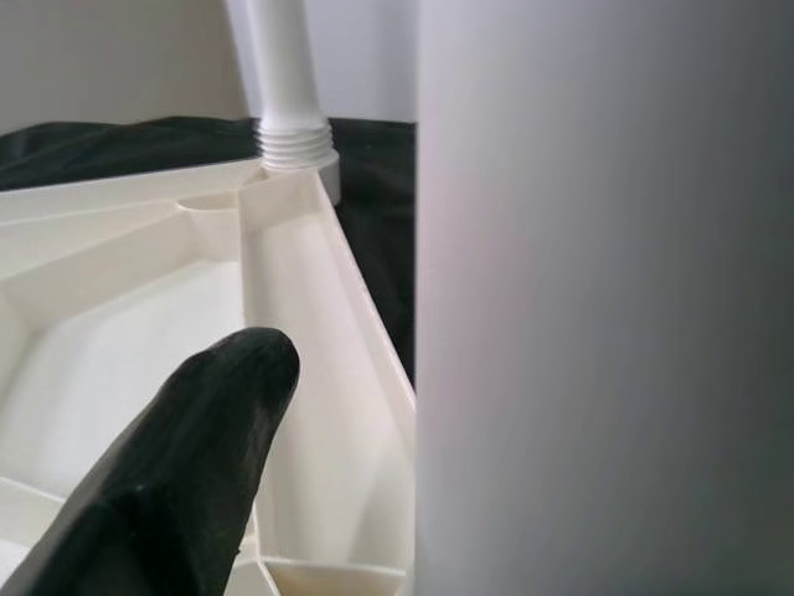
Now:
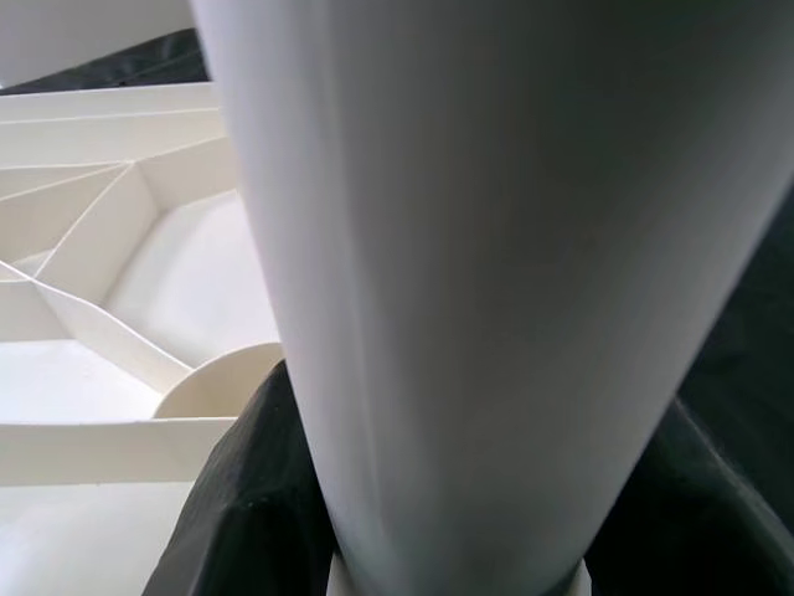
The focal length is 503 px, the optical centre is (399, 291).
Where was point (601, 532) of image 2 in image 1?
out of view
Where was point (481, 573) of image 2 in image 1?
out of view
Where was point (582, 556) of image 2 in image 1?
out of view
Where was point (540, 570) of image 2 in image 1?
out of view
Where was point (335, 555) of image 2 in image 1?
out of view
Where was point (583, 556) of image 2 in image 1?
out of view
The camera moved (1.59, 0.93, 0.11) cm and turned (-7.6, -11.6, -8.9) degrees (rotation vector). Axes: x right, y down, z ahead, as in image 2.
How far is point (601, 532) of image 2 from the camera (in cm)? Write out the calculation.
In image 1: out of view, so can't triangulate
Depth ≈ 6.2 cm
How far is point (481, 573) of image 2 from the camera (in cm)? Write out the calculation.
In image 1: out of view, so can't triangulate
Depth ≈ 5.9 cm
